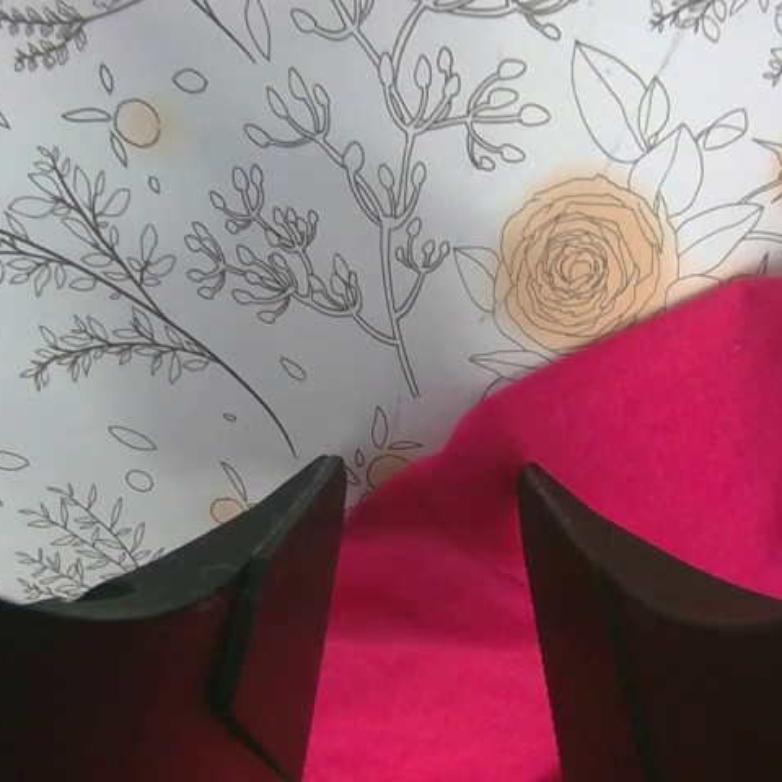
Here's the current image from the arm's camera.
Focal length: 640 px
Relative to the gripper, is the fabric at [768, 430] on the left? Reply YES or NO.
NO
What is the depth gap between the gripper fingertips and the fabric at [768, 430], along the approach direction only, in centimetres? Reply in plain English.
For the fingertips to be even with the fabric at [768, 430], the arm must advance 0.7 cm.
